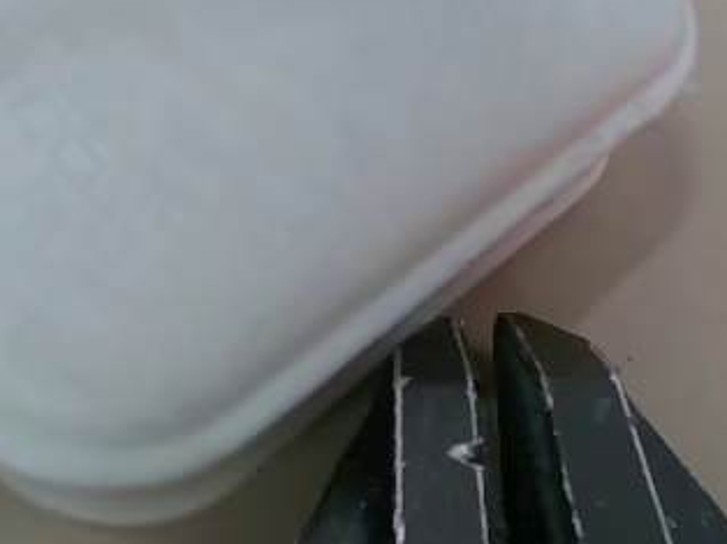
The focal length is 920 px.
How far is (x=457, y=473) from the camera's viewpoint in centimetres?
6.8

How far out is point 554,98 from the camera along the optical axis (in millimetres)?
90

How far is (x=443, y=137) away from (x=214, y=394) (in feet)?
0.10

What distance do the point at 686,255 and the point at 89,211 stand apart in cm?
6.9

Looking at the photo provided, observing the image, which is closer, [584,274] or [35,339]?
[35,339]

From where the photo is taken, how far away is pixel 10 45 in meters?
0.08

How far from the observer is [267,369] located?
0.07 m

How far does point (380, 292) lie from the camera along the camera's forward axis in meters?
0.08

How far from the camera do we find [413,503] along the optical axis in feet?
0.21

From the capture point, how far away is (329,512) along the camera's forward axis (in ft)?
0.22

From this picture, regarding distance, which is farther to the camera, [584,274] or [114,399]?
[584,274]

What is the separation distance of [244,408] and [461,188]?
28 mm

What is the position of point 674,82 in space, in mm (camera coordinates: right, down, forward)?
(38, -23, 109)

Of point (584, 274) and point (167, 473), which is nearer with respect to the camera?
point (167, 473)

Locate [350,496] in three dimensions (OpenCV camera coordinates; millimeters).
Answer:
(-1, 17, 68)

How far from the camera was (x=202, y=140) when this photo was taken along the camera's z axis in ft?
0.27

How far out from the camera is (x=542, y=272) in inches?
3.91

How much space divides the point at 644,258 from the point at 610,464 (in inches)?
1.74

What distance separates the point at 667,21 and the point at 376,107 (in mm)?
38

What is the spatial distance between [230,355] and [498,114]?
0.04 metres

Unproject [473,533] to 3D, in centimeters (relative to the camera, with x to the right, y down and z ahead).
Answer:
(0.8, 1.8, 6.4)
